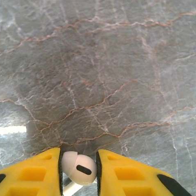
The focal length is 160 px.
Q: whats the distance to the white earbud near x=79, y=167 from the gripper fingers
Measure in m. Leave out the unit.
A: 0.010
